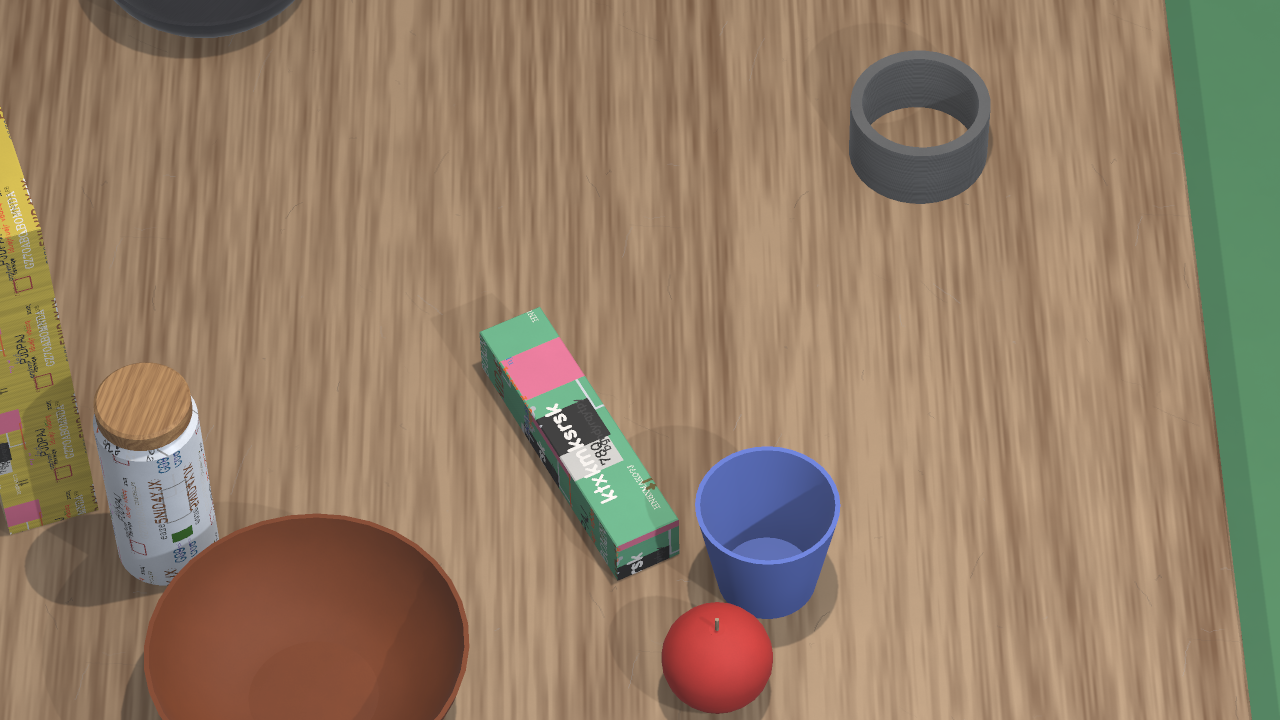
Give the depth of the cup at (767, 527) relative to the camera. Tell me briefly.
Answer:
Roughly 8 feet from the viewpoint.
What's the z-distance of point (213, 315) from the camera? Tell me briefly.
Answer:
About 9 feet.
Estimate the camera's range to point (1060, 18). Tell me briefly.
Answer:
9 feet.
